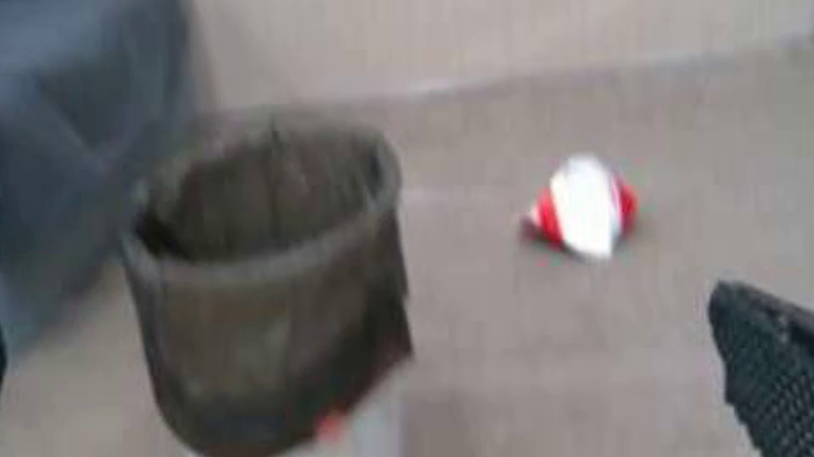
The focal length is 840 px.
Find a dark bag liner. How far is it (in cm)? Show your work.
Location: (248, 274)
Edge pixels: (134, 299), (405, 281)
Size in pixels = √((405 - 134)² + (299 - 281)²) = 272 px
Physical size ≈ 20.8 cm
Distance = focal length × physical size / size in pixels = 840 × 20.8 / 272 = 64.2 cm
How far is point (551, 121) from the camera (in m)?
1.385
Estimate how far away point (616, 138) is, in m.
1.272
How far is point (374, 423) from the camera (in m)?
0.664
